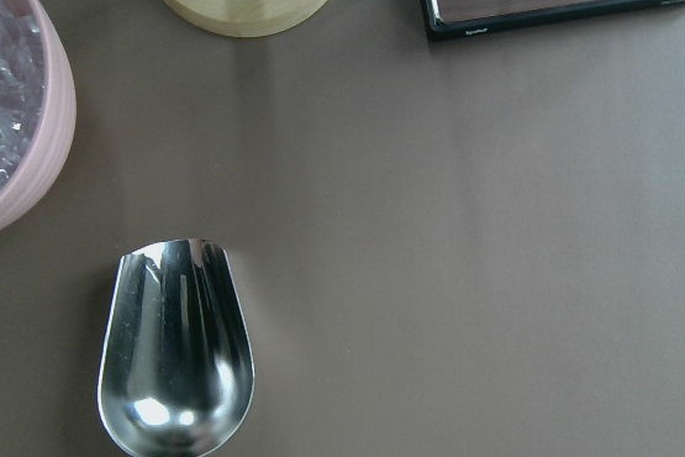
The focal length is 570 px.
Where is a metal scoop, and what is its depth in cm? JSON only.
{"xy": [177, 377], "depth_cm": 37.3}
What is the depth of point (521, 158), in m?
0.41
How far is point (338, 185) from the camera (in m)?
0.40
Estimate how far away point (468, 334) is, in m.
0.40
